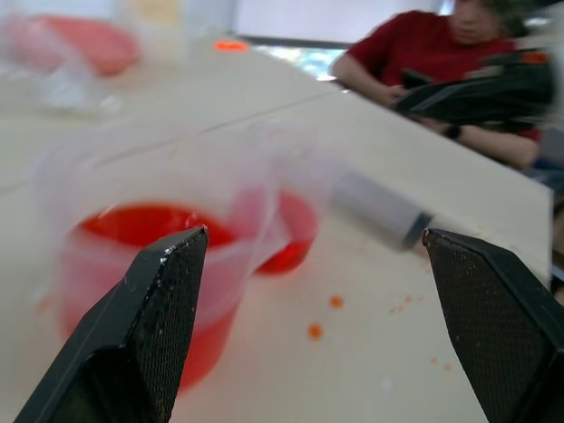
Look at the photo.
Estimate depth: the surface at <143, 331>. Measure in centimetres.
about 6.1 centimetres
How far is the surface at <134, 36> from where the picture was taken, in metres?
about 0.471 metres
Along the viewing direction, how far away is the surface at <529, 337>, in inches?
about 2.4 inches
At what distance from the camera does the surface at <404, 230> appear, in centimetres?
about 34.6 centimetres
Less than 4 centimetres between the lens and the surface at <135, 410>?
no
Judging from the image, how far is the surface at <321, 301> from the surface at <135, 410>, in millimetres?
about 202 millimetres
